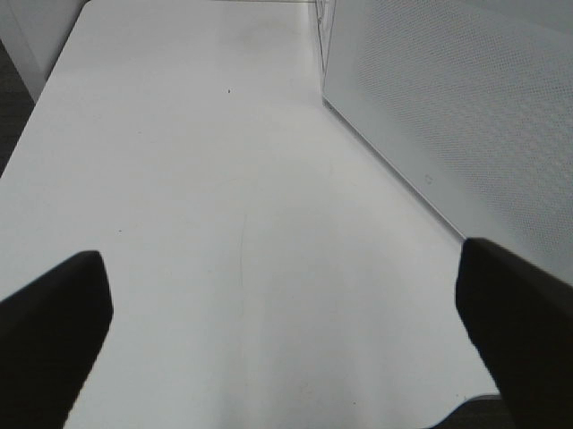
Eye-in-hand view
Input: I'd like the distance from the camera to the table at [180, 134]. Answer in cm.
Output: 50.4 centimeters.
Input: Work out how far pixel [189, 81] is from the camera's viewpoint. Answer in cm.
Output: 56.3 centimeters.
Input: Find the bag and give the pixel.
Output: No bag in this image.
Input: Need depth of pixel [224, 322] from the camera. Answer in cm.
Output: 37.0 centimeters.
